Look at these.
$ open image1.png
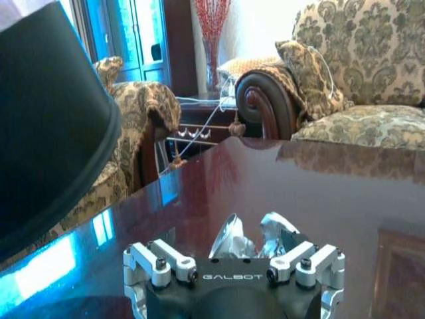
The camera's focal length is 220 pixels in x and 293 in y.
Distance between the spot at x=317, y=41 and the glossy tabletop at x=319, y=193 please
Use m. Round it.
around 1.3 m
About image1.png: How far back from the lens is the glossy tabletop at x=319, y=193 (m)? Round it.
around 0.4 m
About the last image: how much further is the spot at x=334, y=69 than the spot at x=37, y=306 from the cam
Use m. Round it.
around 1.1 m
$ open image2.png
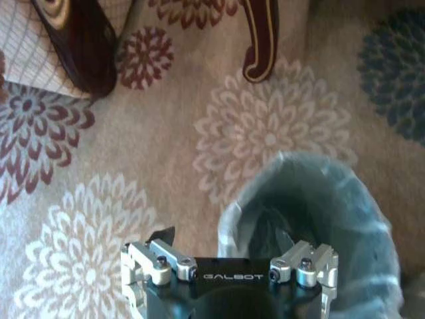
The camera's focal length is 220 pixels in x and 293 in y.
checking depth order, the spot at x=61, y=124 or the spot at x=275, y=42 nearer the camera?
the spot at x=275, y=42
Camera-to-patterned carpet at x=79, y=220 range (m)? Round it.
around 0.6 m
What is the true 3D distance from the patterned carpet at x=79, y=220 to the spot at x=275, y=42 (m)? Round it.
around 0.7 m
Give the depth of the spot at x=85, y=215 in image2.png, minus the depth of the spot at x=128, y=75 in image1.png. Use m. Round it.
-1.9 m
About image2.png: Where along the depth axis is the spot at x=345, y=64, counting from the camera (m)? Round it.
around 0.6 m
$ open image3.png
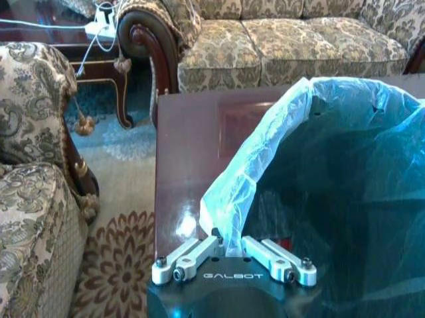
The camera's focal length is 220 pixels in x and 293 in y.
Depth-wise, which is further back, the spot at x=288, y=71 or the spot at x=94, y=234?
the spot at x=288, y=71
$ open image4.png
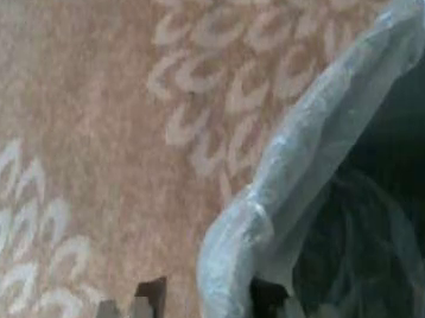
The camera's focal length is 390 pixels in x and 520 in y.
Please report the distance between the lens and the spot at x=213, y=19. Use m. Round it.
around 0.4 m
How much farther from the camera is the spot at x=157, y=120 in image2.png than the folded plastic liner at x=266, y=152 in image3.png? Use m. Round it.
0.5 m
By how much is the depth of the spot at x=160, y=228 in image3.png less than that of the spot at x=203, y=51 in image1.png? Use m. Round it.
1.7 m
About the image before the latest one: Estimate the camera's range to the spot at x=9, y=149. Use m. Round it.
around 0.7 m
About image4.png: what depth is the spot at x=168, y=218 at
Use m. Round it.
around 0.4 m
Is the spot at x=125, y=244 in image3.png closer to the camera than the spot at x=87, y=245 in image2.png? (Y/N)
N
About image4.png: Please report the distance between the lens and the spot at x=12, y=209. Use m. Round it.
around 0.4 m
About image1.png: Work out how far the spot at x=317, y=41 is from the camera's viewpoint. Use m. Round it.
around 1.4 m
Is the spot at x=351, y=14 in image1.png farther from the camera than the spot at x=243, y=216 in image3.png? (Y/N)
Y
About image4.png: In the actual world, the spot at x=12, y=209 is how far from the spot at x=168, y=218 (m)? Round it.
around 0.2 m
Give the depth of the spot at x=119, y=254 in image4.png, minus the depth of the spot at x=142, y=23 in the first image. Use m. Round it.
-1.8 m
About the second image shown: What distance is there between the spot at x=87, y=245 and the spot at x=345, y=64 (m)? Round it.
around 0.8 m
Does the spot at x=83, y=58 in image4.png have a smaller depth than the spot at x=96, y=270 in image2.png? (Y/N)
Y
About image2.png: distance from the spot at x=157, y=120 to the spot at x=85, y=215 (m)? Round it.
around 0.3 m
